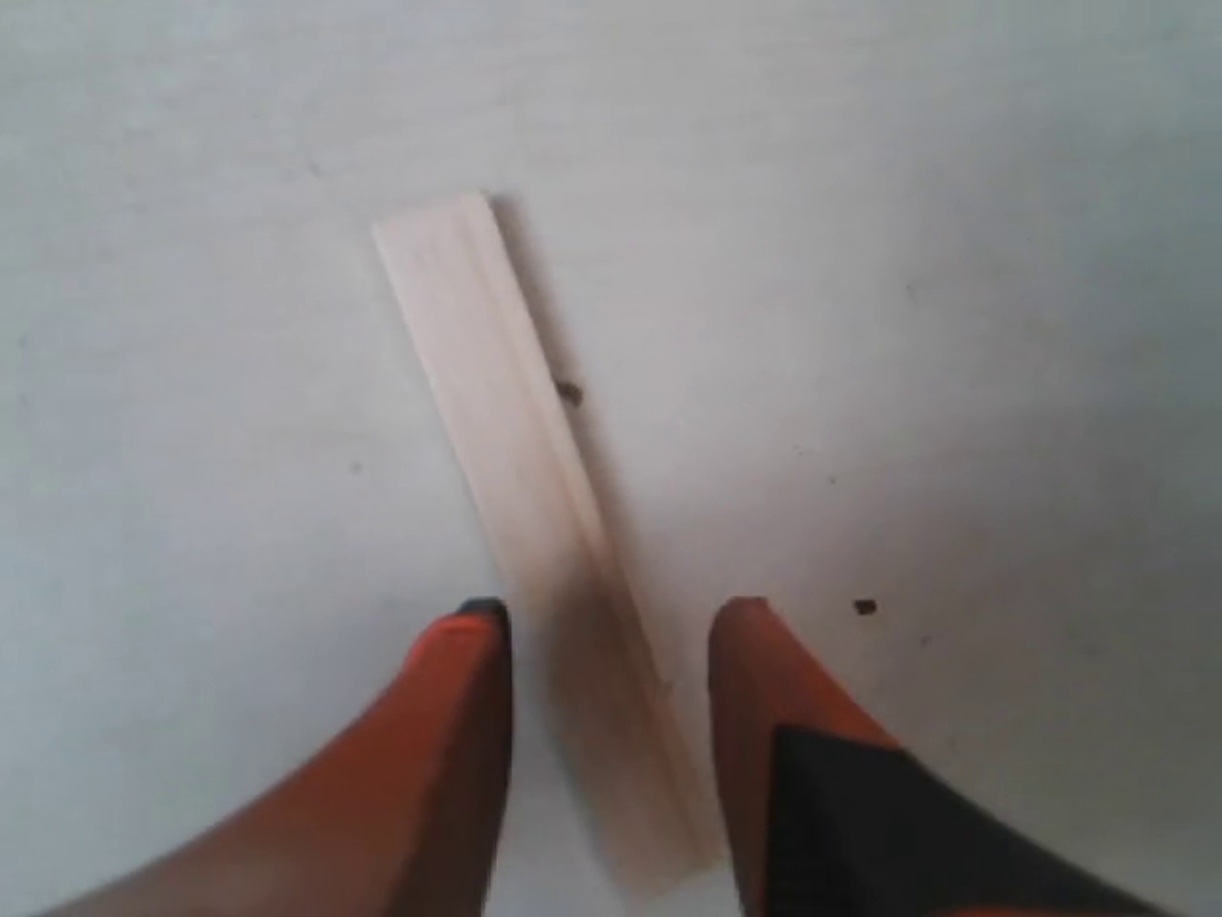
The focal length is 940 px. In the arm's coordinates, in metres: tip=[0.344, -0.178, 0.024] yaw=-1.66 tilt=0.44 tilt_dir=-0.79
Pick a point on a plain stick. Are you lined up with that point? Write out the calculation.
Plain stick: pixel (543, 535)
Spot straight below the gripper: (564, 613)
Gap right in the picture ≈ -0.003 m
Gap up in the picture ≈ 0.012 m
Picture right, in the arm's axes = (cos(yaw), sin(yaw)) = (cos(-1.66), sin(-1.66)) = (-0.089, -0.996)
Picture up, in the arm's axes = (-sin(yaw), cos(yaw)) = (0.996, -0.089)
Move = gap right * picture right + gap up * picture up = -0.003 * (-0.089, -0.996) + 0.012 * (0.996, -0.089) = (0.012, 0.002) m
New position = tip + move = (0.344, -0.178) + (0.012, 0.002) = (0.356, -0.176) m
Distance to move = sqrt(0.012^2 + 0.002^2) = 0.012 m
Lined up (within 0.02 m)? 0.012 < 0.02, so yes
